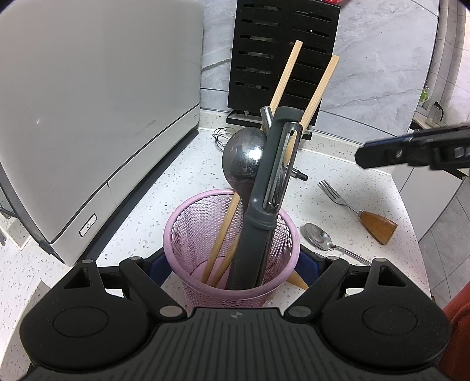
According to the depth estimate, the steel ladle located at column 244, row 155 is 14.2 cm from the camera.
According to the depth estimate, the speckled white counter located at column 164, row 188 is 30.3 cm from the camera.
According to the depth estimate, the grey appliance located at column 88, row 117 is 15.2 cm from the camera.
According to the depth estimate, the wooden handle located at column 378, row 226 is 26.0 cm from the camera.
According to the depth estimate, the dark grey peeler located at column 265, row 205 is 13.0 cm from the camera.
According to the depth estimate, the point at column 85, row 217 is 18.2 cm from the camera.
